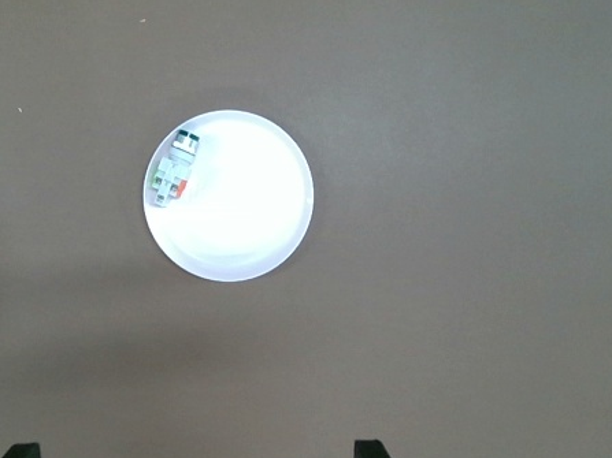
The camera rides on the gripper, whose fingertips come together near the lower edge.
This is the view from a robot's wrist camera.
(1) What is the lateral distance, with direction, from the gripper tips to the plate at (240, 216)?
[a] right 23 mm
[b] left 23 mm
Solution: [a]
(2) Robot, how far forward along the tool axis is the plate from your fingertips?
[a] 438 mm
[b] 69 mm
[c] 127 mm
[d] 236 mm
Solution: [a]
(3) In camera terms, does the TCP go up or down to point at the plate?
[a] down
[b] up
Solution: [b]
